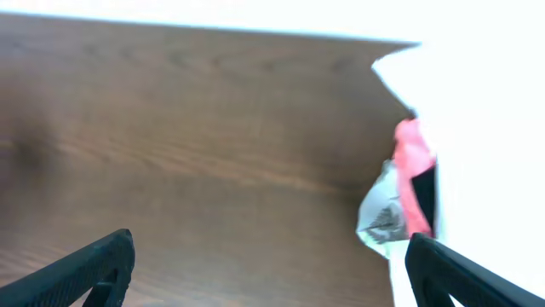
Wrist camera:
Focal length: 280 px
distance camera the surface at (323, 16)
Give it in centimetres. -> Along the camera's viewing axis, the surface at (323, 16) is 53.9 centimetres out.
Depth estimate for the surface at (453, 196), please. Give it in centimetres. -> From where the picture was taken, the surface at (453, 196) is about 34.9 centimetres away.
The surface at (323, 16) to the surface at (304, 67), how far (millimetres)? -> The vector from the surface at (323, 16) to the surface at (304, 67) has a length of 107 millimetres.
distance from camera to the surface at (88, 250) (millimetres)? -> From the lens, the surface at (88, 250) is about 75 millimetres away.
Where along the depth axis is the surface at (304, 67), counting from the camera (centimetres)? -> From the lens, the surface at (304, 67) is about 54.1 centimetres away.
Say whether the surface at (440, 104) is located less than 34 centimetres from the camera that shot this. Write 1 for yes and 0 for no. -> 0
